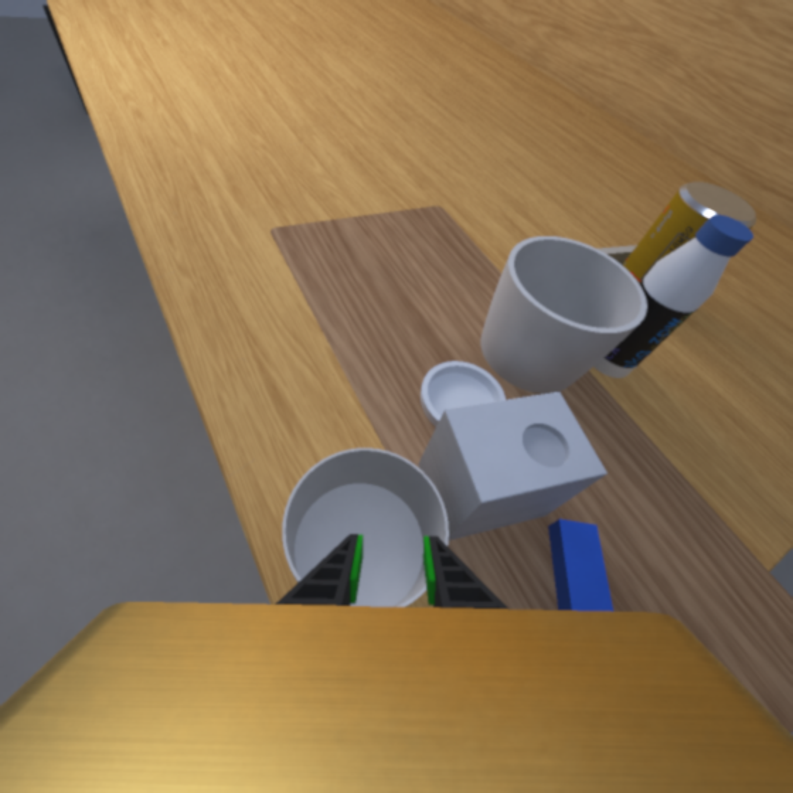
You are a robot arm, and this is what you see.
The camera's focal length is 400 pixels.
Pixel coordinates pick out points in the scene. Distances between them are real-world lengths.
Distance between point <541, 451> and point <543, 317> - 10.4 cm
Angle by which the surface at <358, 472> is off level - 86 degrees
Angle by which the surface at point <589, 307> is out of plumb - 5 degrees
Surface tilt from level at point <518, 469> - 0 degrees
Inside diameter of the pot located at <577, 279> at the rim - 10.2 cm
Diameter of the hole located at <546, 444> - 2.8 cm
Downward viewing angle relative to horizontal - 54 degrees
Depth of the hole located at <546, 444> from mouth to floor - 0.5 cm
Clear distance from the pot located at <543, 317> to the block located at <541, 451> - 5.3 cm
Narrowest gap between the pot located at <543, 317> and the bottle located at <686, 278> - 0.5 cm
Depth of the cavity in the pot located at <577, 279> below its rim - 7.8 cm
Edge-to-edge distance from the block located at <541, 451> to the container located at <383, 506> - 1.0 cm
